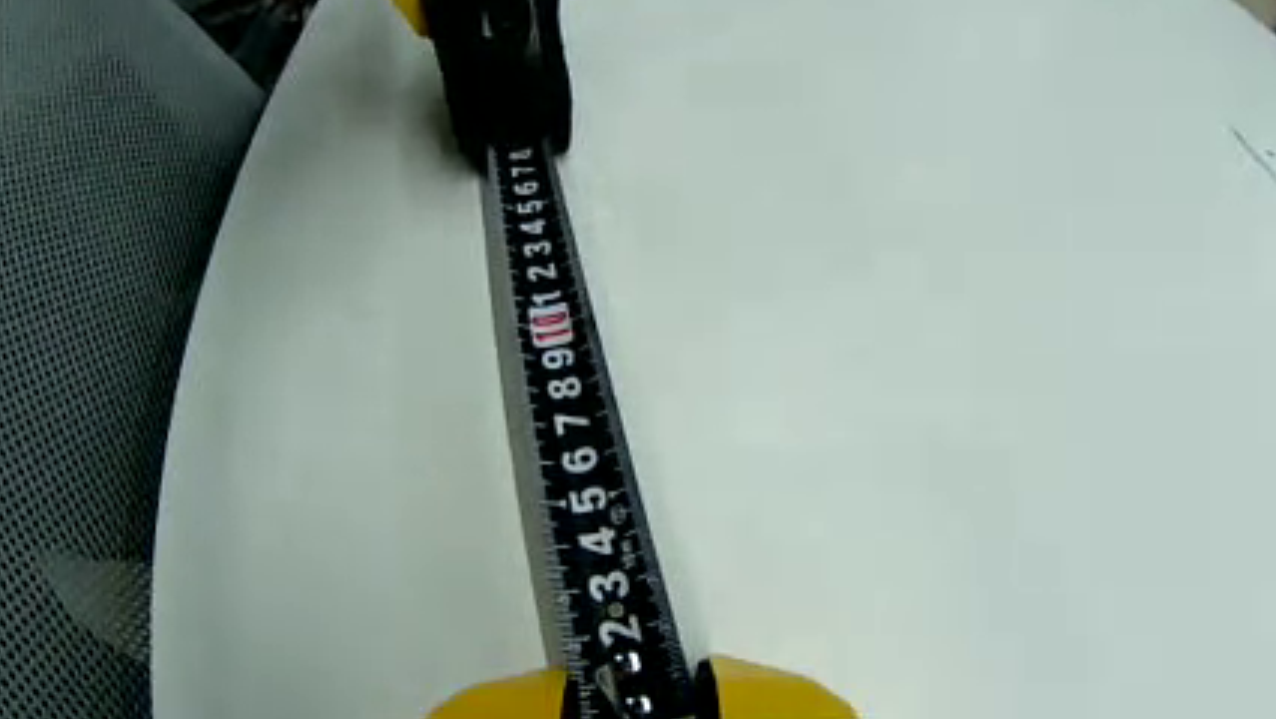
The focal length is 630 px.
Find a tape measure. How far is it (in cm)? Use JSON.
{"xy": [597, 570], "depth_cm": 12.6}
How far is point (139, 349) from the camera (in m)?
0.193
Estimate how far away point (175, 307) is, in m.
0.218
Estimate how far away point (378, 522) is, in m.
0.147
